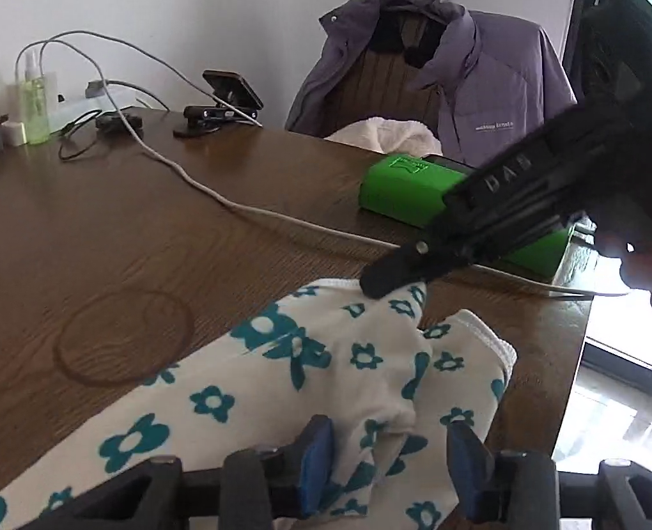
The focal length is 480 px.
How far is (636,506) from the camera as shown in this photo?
61 millimetres

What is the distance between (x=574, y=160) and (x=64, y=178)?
45.9 cm

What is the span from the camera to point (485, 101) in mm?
741

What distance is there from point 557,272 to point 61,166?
1.628 feet

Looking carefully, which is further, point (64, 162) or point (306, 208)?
point (64, 162)

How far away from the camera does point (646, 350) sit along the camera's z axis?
1.24m

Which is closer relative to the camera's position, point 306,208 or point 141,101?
point 306,208

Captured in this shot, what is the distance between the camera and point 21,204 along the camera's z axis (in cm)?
38.1

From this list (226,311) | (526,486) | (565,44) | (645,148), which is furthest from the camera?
(565,44)

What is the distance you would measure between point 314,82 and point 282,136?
16.73 inches

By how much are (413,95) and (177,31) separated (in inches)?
18.78

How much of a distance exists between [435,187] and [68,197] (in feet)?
1.04

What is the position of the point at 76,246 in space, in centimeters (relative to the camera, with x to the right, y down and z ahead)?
(-18.1, -1.8, 31.1)

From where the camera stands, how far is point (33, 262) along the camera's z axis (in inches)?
11.56

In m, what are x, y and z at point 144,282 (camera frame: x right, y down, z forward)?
(-0.110, 0.008, 0.273)

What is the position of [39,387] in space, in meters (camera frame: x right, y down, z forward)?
(-0.142, 0.054, 0.196)

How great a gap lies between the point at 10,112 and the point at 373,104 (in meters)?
0.64

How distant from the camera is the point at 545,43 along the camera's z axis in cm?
70.4

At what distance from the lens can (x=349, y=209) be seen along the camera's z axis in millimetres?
367

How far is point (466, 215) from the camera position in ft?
0.61

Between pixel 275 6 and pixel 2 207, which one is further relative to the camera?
pixel 275 6

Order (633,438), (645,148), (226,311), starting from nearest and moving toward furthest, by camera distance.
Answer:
1. (645,148)
2. (226,311)
3. (633,438)

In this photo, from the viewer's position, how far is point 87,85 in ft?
2.33
